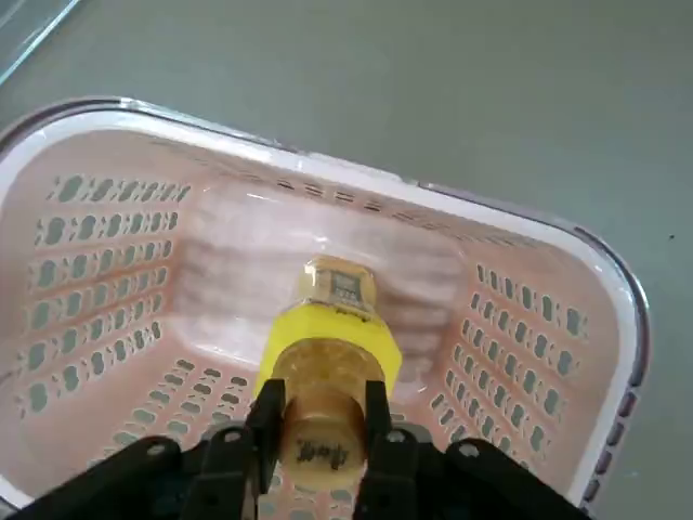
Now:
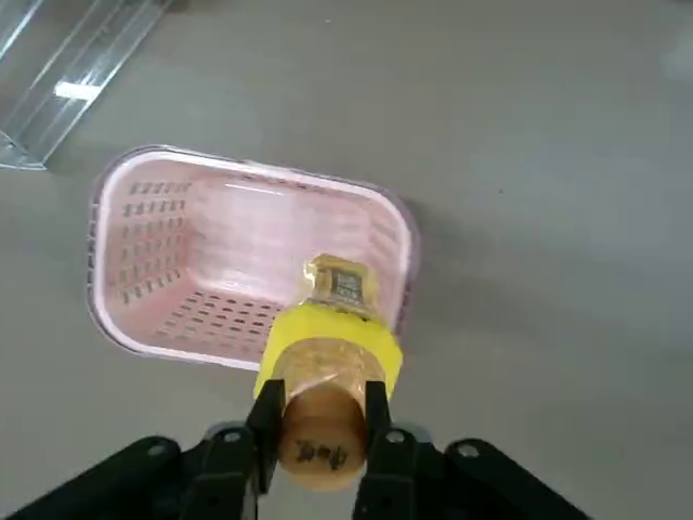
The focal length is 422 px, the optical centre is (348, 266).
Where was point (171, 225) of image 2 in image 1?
[150, 254]
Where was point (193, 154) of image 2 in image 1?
[197, 121]
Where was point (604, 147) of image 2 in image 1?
out of view
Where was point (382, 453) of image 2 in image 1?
on the gripper
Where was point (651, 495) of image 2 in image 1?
out of view
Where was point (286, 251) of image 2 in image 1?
hidden
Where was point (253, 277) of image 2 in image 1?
hidden
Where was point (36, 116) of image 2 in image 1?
out of view
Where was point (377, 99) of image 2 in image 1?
[502, 78]
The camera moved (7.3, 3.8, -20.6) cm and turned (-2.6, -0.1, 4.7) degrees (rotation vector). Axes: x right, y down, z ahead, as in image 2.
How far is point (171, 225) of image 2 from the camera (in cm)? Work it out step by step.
Same point in image 1: (150, 254)
Lens distortion: small
Without the rotation = (150, 254) rotated by (2.6, 0.1, -4.7) degrees = (150, 251)
Disparity in y = 251 - 225 = 26 px
Pixels from centre = 251 - 266 = -15 px
Depth = (focal length * move down - pixels from centre * move ahead) / disparity = (422 * 3.8 - (-15) * (-20.6)) / 26 = (1603.6 - 309) / 26 = 1294.6 / 26 = 49.8 cm
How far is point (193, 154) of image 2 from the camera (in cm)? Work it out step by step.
Same point in image 1: (197, 121)
Lens distortion: small
Without the rotation = (197, 121) rotated by (2.6, 0.1, -4.7) degrees = (183, 113)
Disparity in y = 113 - 154 = -41 px
Pixels from centre = 113 - 266 = -153 px
Depth = (focal length * move down - pixels from centre * move ahead) / disparity = (422 * 3.8 - (-153) * (-20.6)) / (-41) = (1603.6 - 3151.8) / (-41) = -1548.2 / (-41) = 37.8 cm
